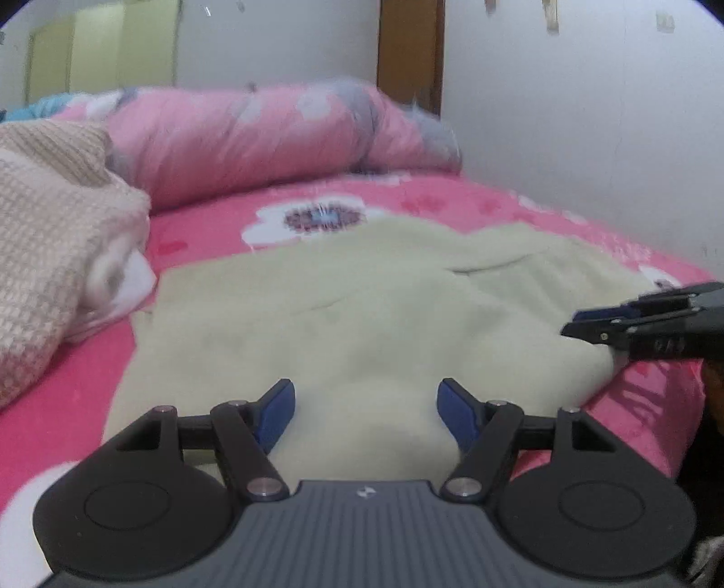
Between the wooden door seen at x=410, y=54 and the rolled pink quilt seen at x=272, y=136, the one that comes first in depth is the rolled pink quilt.
The camera depth at the white wall seen at x=588, y=136 is 1104 millimetres.
Along the optical axis, the surface at x=216, y=183 lies beyond the surface at x=310, y=469 by 464 millimetres.
From the look of it, the pale yellow-green garment seen at x=362, y=308 is 190 millimetres from the camera.
For the surface at x=111, y=317 versus the surface at x=387, y=364, closer to the camera is the surface at x=387, y=364.
distance from the wooden door seen at x=410, y=54 to the pale yellow-green garment seen at x=362, y=308 is roughly 2579 millimetres
